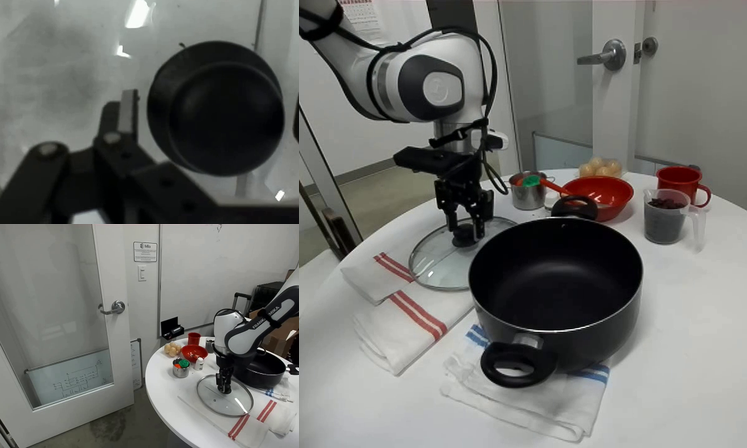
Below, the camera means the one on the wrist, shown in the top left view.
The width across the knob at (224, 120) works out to 6 centimetres.
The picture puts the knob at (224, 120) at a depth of 16 centimetres.
